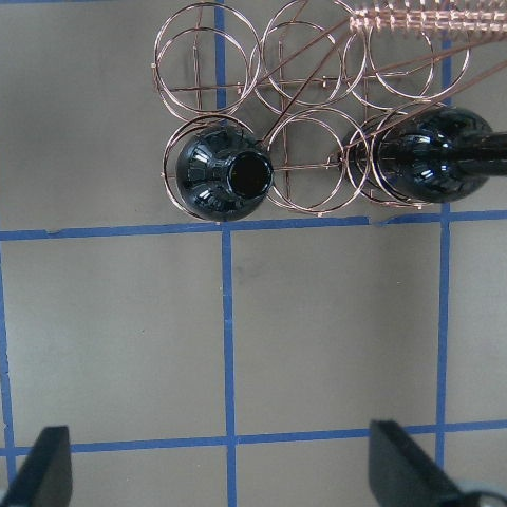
| Hand cam up/down from the gripper's centerline for the bottle at (223,169) | up |
| axial distance tip to the bottle at (223,169) (meters) | 0.12 |
| lateral correction for the bottle at (223,169) | right |
